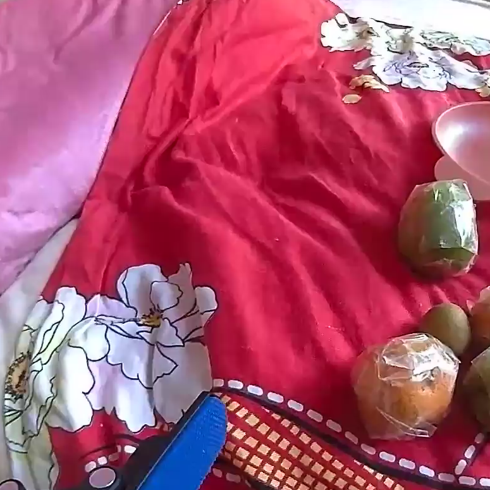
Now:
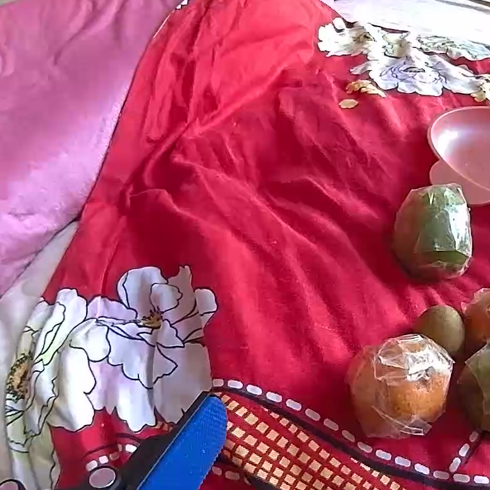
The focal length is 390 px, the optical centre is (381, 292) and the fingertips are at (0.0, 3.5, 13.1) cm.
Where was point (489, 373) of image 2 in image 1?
out of view
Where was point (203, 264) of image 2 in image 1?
[204, 262]
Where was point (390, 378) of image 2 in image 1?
[394, 378]
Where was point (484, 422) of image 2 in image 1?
out of view
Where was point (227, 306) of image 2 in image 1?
[228, 304]
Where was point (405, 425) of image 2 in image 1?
[410, 426]
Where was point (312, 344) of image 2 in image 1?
[314, 344]
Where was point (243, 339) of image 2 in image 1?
[244, 338]
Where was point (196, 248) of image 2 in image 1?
[197, 245]
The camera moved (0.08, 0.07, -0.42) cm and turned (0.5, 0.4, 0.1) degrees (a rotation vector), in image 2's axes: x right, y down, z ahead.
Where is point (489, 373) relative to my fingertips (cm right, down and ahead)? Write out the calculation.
Same point in image 1: out of view, so can't triangulate
Estimated depth ~ 15.8 cm
Right of the camera ~ 4.6 cm
Down from the camera ~ 3.4 cm
From the fingertips = (right, down, depth) - fingertips = (4.6, 3.4, 15.8) - (0.0, 3.5, 13.1) = (4.6, -0.1, 2.7) cm
Would the fingertips close on that exact spot? no
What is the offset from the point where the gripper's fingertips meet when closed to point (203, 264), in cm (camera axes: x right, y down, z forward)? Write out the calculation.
Same point in image 1: (204, 262)
Lens distortion: too large to triangulate
Estimated depth ~ 18.7 cm
Right of the camera ~ -9.2 cm
Down from the camera ~ -1.5 cm
From the fingertips = (right, down, depth) - fingertips = (-9.2, -1.5, 18.7) - (0.0, 3.5, 13.1) = (-9.2, -5.0, 5.6) cm
Would the fingertips close on that exact spot? no
